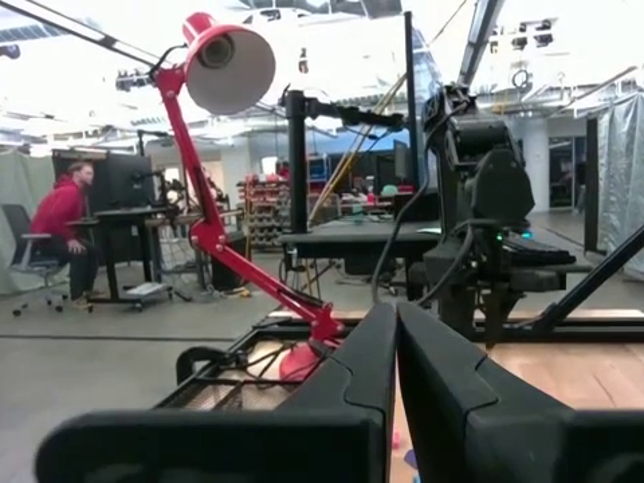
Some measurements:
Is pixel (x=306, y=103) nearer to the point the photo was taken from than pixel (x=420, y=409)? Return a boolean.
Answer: false
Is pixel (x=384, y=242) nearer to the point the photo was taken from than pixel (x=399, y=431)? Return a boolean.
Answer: false
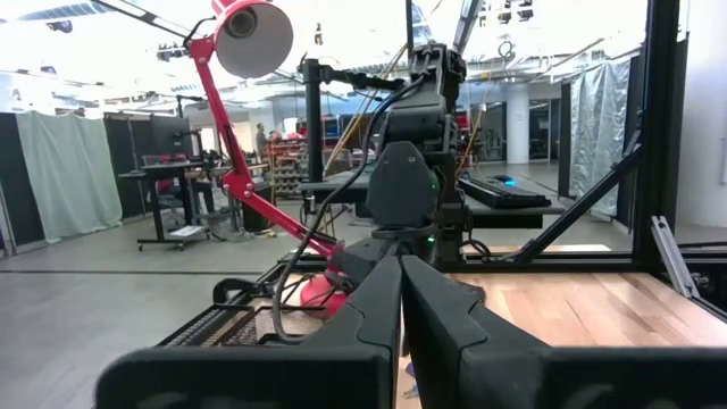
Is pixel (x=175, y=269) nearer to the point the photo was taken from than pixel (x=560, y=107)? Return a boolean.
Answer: true
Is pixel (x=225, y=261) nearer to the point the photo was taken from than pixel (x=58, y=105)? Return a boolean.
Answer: true
